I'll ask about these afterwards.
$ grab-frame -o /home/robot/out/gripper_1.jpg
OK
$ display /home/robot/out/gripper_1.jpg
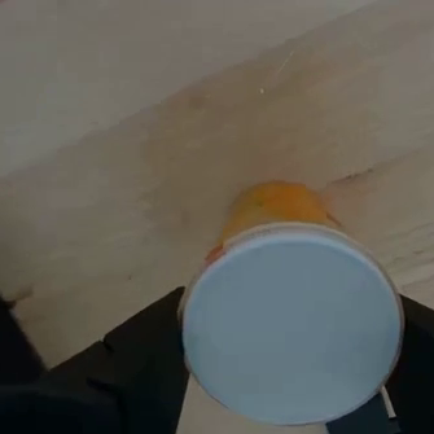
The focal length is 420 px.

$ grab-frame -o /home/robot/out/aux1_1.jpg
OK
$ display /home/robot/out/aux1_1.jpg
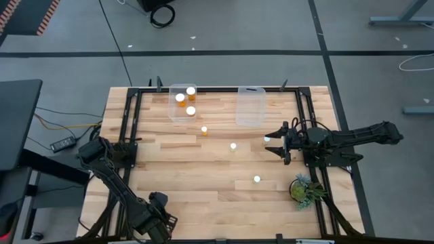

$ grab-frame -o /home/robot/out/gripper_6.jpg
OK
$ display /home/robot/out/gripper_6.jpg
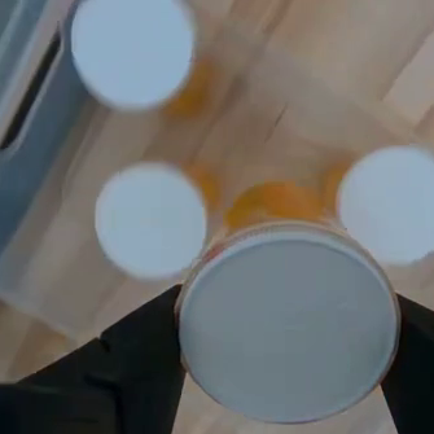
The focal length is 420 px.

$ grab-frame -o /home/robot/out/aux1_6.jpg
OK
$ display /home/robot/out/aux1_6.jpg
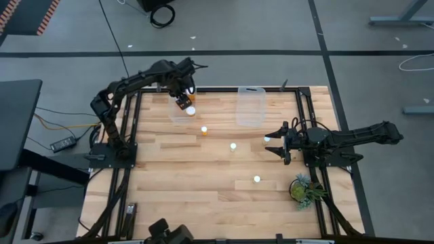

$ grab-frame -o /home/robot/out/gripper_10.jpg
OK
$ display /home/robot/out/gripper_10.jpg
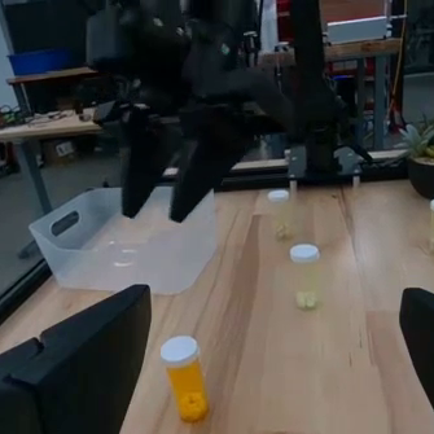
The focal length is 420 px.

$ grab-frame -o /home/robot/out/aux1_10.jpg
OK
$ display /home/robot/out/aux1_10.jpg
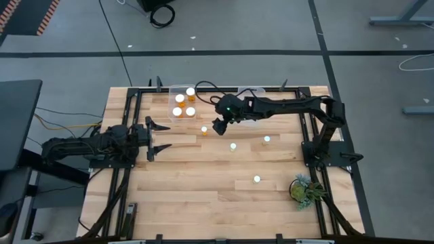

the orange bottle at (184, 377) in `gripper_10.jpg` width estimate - 2.2 cm
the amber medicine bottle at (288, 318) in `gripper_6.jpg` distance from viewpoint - 7.6 cm
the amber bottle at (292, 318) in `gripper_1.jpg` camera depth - 7.5 cm
